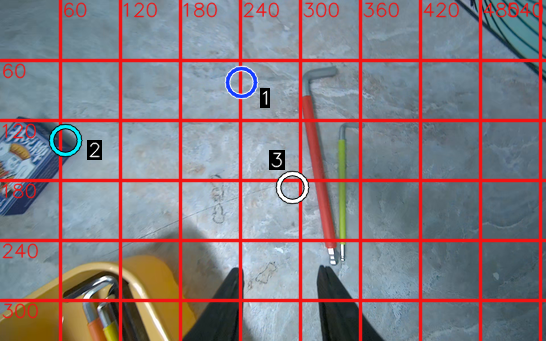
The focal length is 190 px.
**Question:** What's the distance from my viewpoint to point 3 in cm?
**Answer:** 24.1

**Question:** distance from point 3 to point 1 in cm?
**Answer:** 14.4

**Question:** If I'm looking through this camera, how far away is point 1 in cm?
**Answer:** 25.3

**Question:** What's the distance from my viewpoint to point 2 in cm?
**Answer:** 23.7

